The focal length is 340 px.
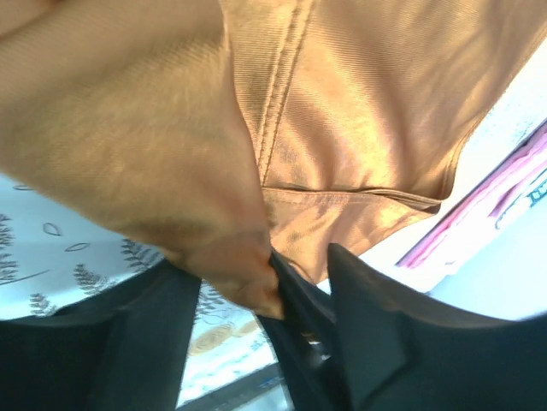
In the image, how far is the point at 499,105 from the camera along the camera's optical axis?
0.761 feet

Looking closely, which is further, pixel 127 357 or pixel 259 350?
pixel 259 350

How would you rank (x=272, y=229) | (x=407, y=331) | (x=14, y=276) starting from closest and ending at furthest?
(x=407, y=331) → (x=14, y=276) → (x=272, y=229)

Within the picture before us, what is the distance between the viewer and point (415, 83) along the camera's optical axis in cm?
15.2

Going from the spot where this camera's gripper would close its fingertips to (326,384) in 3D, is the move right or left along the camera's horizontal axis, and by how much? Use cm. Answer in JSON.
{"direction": "right", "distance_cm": 2.4}

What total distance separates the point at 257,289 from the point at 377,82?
9.8 centimetres

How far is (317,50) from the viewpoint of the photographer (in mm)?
110

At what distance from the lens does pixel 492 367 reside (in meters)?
0.044

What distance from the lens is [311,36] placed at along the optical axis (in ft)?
0.345

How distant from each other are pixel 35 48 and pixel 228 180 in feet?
0.191

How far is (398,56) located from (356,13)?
3.4cm

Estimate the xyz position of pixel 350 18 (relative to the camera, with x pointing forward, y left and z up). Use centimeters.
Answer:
(10.9, -2.8, 6.2)

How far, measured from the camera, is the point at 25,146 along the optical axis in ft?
0.242

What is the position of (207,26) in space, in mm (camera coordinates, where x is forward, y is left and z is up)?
(80, 14, 44)

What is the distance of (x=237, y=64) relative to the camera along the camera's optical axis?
0.313 feet

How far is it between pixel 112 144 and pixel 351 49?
0.286 feet

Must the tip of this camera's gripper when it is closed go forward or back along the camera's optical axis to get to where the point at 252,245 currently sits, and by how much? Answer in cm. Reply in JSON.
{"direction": "back", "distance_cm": 2.2}

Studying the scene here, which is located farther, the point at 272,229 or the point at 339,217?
the point at 339,217

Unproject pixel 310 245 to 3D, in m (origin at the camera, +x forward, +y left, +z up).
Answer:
(0.196, -0.026, -0.021)

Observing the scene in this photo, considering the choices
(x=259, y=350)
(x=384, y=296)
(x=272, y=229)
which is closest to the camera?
(x=384, y=296)

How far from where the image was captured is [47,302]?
123mm

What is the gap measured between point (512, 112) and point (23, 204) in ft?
1.033

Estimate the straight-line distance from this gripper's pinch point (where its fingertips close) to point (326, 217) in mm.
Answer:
50

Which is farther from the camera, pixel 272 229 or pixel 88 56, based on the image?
pixel 272 229

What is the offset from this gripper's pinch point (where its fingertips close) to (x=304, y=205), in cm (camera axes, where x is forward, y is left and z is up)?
(1.4, -2.0, 2.0)

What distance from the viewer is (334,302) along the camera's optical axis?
12.8cm

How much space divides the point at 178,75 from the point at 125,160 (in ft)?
0.083
